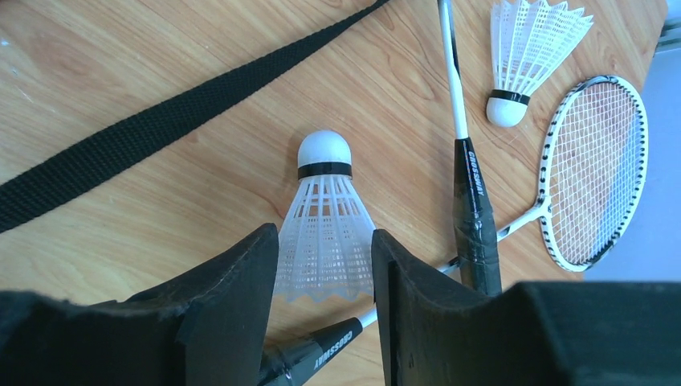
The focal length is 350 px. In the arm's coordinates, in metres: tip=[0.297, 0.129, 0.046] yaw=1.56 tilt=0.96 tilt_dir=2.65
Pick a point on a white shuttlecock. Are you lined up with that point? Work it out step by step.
White shuttlecock: pixel (325, 233)
Spot straight below the gripper: (323, 232)
Gap right in the picture ≈ 0.000 m
Gap up in the picture ≈ 0.000 m
Picture right, in the arm's axes = (cos(yaw), sin(yaw)) = (cos(1.56), sin(1.56)) = (0.011, 1.000)
Picture up, in the arm's axes = (-sin(yaw), cos(yaw)) = (-1.000, 0.011)
Move = gap right × picture right + gap up × picture up = 0.000 × (0.011, 1.000) + 0.000 × (-1.000, 0.011) = (0.000, 0.000) m
Goal = tip + move = (0.297, 0.129) + (0.000, 0.000) = (0.297, 0.129) m
Distance to move = √(0.000² + 0.000²) = 0.000 m
Lined up (within 0.02 m)? 0.000 < 0.02, so yes
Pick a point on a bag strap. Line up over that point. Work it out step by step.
Bag strap: pixel (161, 129)
Spot straight below the gripper: (323, 232)
Gap right in the picture ≈ -0.058 m
Gap up in the picture ≈ 0.044 m
Picture right, in the arm's axes = (cos(yaw), sin(yaw)) = (cos(1.56), sin(1.56)) = (0.011, 1.000)
Picture up, in the arm's axes = (-sin(yaw), cos(yaw)) = (-1.000, 0.011)
Move = gap right × picture right + gap up × picture up = -0.058 × (0.011, 1.000) + 0.044 × (-1.000, 0.011) = (-0.045, -0.058) m
Goal = tip + move = (0.297, 0.129) + (-0.045, -0.058) = (0.252, 0.071) m
Distance to move = √((-0.045)² + (-0.058)²) = 0.073 m
Lined up before the move (within 0.02 m)? 0.073 ≥ 0.02, so no
